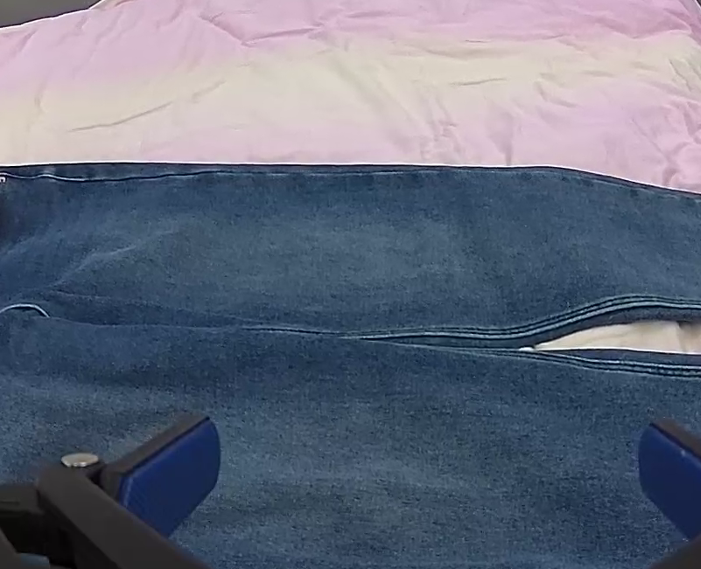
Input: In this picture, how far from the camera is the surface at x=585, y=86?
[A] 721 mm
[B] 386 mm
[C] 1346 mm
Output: [A]
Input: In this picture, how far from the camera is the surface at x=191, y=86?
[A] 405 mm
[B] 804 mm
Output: [B]
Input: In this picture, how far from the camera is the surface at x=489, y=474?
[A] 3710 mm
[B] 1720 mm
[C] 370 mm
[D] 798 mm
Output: [C]
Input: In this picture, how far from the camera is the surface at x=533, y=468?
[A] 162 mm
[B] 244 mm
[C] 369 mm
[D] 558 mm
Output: [C]
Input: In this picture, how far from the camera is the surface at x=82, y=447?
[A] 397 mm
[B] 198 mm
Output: [A]
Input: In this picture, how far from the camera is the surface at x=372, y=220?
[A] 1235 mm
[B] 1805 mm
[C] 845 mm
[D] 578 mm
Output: [D]
